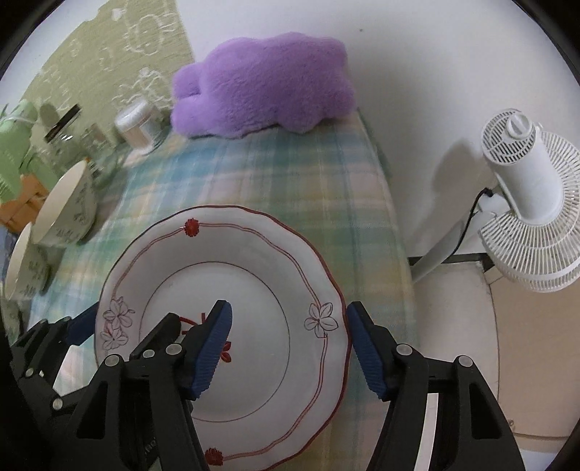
Point to the purple plush. <261, 83>
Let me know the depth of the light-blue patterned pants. I don't see any light-blue patterned pants in this image.
